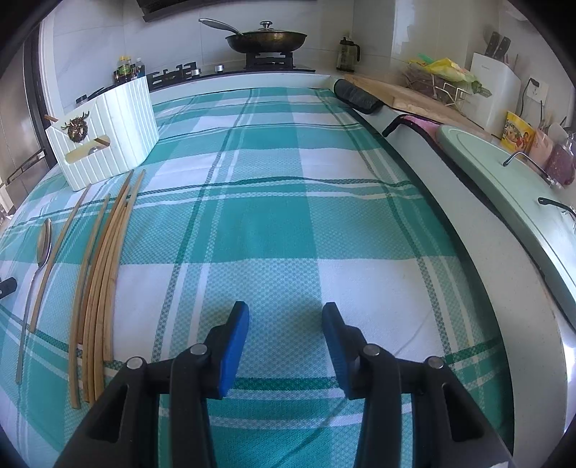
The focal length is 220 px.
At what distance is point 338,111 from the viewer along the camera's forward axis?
37.5cm

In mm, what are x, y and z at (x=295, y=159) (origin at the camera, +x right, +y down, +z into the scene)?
(13, -101, 237)

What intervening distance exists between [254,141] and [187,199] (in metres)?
0.14

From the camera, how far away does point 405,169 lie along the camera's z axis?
0.22 m

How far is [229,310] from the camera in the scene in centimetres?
12.6

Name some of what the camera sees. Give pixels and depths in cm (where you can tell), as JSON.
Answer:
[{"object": "pale green board", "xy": [504, 172]}, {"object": "metal spoon", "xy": [45, 241]}, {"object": "black roll", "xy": [356, 95], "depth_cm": 31.9}, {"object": "lidded pan", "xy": [266, 39]}]

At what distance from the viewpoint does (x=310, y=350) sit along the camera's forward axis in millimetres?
111

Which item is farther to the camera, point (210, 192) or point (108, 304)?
point (210, 192)

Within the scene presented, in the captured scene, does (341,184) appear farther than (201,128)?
No

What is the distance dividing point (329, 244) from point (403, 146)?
0.570ft

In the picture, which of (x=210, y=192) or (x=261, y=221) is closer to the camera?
(x=261, y=221)

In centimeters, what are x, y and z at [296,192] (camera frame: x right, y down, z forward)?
(1.1, -5.2, 19.6)

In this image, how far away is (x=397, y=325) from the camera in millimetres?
116

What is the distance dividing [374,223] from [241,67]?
85.6cm

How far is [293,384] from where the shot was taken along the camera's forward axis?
99 mm

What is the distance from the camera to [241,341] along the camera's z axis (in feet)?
0.32

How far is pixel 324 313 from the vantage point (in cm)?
11.1

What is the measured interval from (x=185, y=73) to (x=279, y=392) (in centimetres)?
107.0
